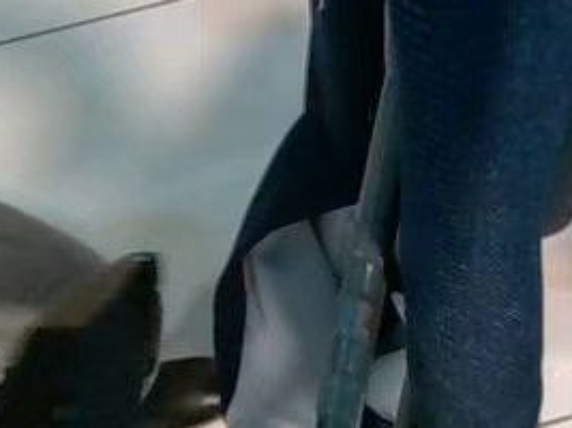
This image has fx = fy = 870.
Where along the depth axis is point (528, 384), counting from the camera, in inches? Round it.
approximately 5 inches
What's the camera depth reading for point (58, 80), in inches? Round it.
approximately 38 inches
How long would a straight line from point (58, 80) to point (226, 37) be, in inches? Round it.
approximately 8 inches
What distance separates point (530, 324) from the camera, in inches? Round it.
approximately 5 inches
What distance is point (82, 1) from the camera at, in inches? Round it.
approximately 39 inches
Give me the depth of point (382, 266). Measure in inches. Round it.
approximately 5 inches
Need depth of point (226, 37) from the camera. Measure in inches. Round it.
approximately 38 inches
